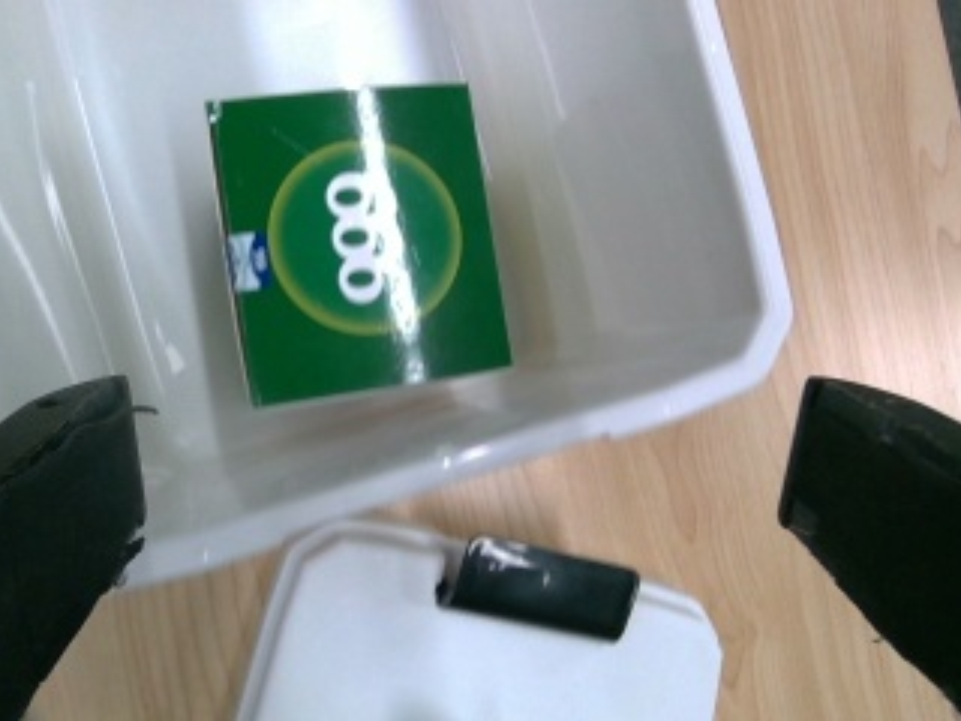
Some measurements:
the green box span across: 0.074m.
far object the green box vs the lid: The lid.
dist the green box @ (352, 202) to the lid @ (367, 653): 0.155m.
